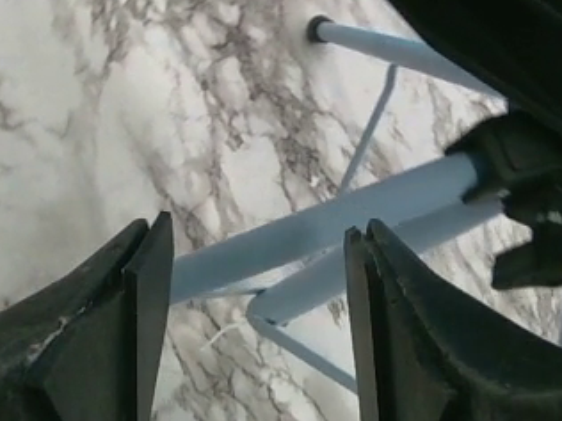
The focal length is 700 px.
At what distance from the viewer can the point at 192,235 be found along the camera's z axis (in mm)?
401

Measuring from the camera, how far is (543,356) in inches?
3.04

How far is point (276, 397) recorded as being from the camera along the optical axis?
39.0 centimetres

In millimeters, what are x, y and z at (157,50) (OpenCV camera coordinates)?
(-78, -101, 434)

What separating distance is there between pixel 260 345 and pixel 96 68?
7.40 inches

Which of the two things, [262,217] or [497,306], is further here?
[497,306]

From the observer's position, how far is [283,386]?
15.49 inches

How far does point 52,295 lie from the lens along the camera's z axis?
0.10 m

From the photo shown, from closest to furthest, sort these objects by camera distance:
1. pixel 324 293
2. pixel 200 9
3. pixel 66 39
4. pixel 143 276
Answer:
pixel 143 276, pixel 324 293, pixel 66 39, pixel 200 9

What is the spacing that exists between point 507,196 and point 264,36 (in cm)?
32.2

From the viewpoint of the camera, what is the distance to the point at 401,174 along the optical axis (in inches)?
7.59

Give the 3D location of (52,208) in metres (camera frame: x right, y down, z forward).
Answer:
(-0.121, -0.001, 0.371)

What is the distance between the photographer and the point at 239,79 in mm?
454

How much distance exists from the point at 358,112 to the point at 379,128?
0.02 meters

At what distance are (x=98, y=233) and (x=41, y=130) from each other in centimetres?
6.6

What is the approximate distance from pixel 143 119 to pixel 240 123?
0.210ft

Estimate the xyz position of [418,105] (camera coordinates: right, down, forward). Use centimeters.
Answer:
(10.4, -7.9, 52.0)

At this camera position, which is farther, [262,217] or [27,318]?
[262,217]

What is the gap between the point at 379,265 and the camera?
0.12m

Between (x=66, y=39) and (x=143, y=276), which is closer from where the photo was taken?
(x=143, y=276)

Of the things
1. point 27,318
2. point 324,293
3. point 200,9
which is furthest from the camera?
point 200,9

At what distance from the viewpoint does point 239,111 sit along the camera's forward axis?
44.5cm

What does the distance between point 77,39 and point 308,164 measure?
0.16m
